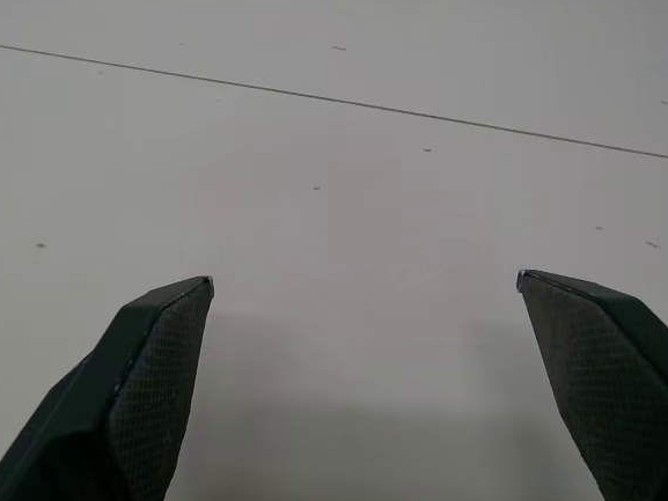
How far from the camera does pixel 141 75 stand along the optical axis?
0.623ft

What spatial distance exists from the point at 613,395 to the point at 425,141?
0.419ft

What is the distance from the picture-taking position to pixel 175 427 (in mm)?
77

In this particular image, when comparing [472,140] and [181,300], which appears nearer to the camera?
[181,300]

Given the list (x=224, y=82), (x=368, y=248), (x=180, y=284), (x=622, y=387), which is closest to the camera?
(x=622, y=387)

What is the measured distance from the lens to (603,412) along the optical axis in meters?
0.072

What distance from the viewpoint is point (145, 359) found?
6.5 cm

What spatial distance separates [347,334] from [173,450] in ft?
0.179

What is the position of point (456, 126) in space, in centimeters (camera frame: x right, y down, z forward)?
(5.0, -5.1, 18.9)

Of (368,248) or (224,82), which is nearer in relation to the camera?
(368,248)

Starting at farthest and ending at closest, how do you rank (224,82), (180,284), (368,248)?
(224,82) → (368,248) → (180,284)

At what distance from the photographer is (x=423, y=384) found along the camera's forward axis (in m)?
0.112

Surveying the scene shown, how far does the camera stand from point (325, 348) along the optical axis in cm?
11.6

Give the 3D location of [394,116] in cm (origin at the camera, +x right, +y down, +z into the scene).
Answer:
(2.5, -5.6, 18.9)

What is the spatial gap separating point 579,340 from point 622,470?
2.0cm

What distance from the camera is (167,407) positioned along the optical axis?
0.073 meters

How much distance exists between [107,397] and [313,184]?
10.9 centimetres

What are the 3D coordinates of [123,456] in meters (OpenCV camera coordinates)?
(-0.028, 0.027, 0.059)

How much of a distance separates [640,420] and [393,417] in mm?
53

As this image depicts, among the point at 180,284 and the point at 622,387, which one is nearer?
the point at 622,387

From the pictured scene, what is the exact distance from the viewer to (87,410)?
56 mm

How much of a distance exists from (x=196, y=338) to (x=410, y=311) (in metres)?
0.060

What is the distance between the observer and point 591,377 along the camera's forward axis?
0.076 meters
